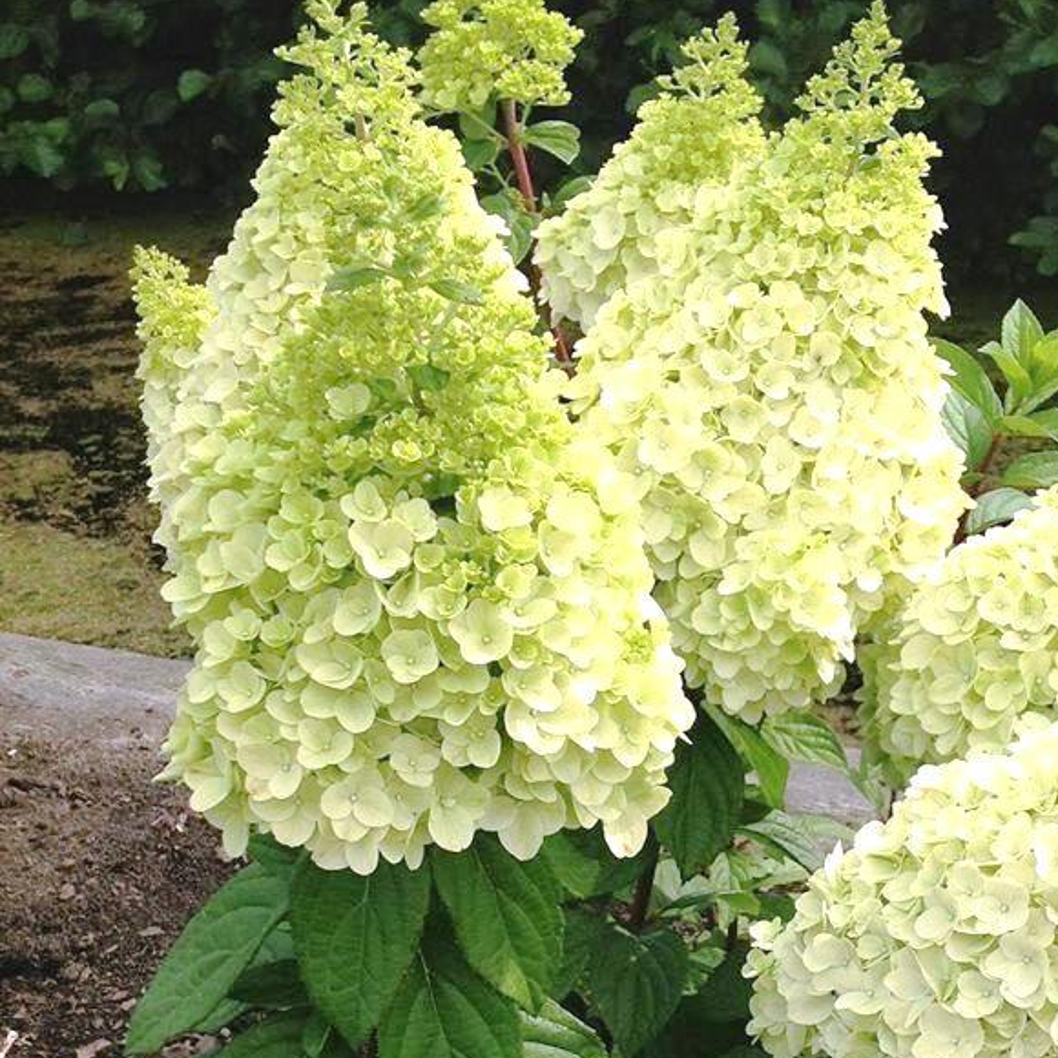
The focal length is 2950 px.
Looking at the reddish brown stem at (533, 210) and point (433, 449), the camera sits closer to point (433, 449).
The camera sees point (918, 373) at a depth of 116.3 cm.
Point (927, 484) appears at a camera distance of 117.4 cm.
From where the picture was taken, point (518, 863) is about 101.2 cm away.
